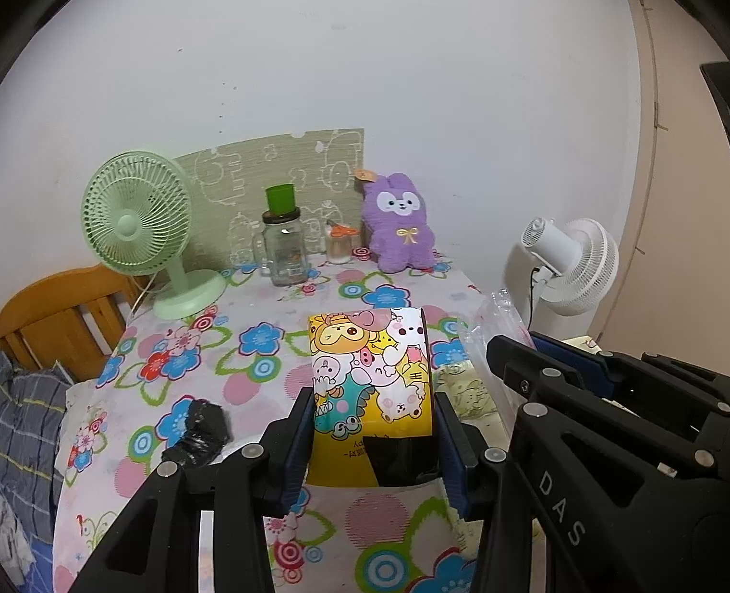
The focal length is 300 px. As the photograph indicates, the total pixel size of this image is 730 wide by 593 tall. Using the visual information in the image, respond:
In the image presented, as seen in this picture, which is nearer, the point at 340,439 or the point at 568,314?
the point at 340,439

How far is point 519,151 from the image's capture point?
2.136 feet

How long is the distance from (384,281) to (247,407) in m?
0.337

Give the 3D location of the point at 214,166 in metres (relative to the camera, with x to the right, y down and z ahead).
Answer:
(-0.316, -0.280, 0.525)

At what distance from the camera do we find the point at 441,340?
408 mm

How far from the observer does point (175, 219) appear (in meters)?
0.378

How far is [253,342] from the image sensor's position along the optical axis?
416mm

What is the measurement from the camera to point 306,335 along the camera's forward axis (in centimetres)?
42.5

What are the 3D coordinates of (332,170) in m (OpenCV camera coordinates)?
(-0.071, -0.273, 0.598)

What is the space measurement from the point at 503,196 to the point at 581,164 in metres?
0.361

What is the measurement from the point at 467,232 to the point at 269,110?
22.41 inches

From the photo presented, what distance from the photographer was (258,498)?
0.188 feet

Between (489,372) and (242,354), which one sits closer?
(489,372)

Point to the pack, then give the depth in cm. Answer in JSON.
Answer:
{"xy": [371, 382], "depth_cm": 10.1}

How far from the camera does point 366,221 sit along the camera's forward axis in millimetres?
601

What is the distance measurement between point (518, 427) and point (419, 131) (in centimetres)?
66.9

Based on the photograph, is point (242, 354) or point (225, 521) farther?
point (242, 354)

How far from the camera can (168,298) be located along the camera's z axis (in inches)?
19.81
